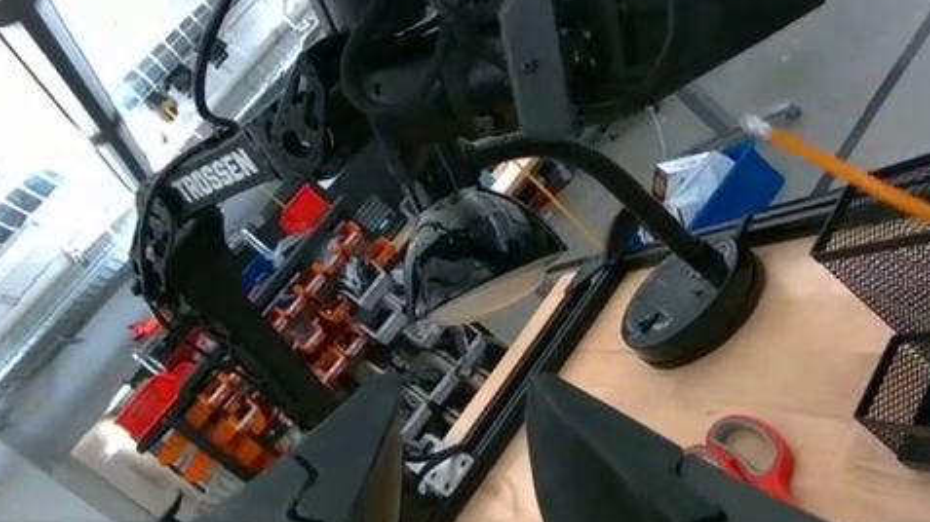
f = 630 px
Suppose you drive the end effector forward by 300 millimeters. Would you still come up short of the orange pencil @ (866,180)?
no
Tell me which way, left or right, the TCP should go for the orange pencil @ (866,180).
The orange pencil @ (866,180)? right.
